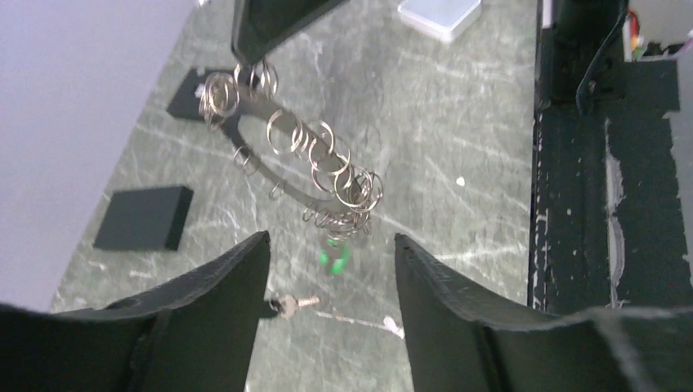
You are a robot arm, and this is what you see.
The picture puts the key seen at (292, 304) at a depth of 41.7cm.
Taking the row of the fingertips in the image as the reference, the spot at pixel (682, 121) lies above it.
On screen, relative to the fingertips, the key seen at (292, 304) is lower.
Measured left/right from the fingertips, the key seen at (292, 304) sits 5.8cm left.
